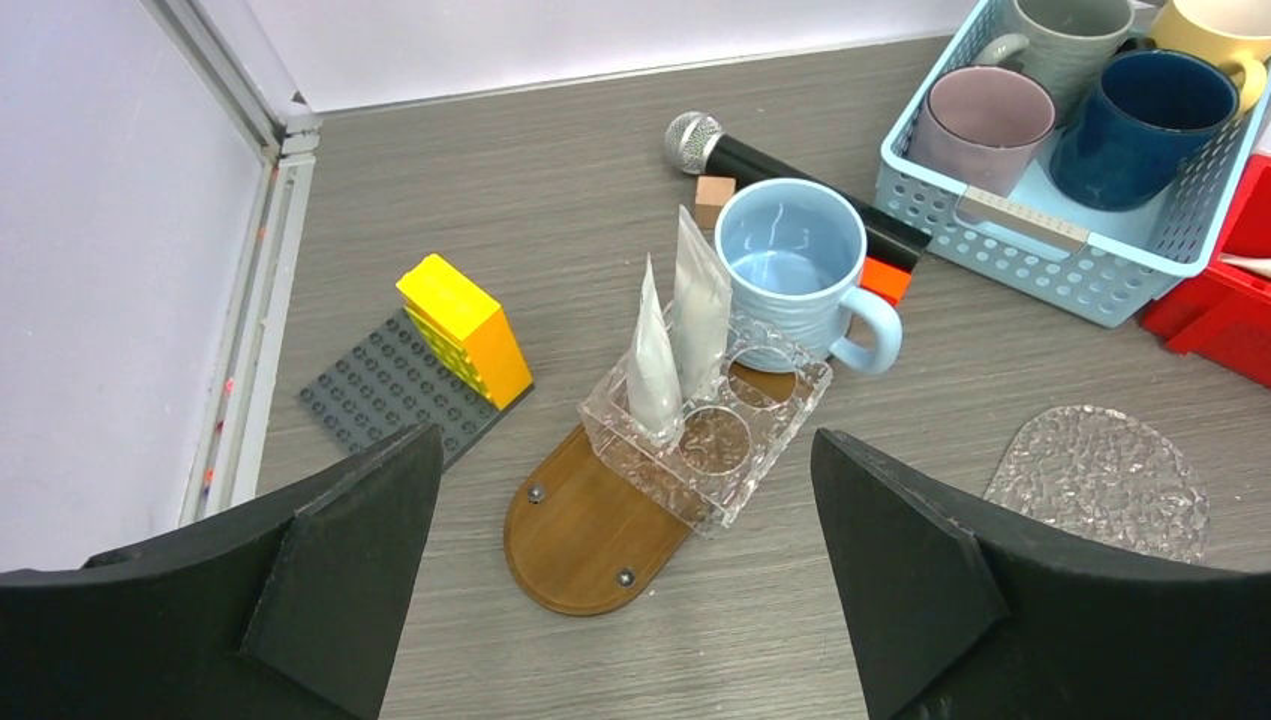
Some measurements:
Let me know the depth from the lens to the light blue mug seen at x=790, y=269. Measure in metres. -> 0.468 m.
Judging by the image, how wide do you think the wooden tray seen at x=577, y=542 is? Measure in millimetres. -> 99 mm.
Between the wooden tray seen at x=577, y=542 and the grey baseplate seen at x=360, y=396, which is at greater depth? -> The grey baseplate.
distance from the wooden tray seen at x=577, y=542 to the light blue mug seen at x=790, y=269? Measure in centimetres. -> 24.2 cm.
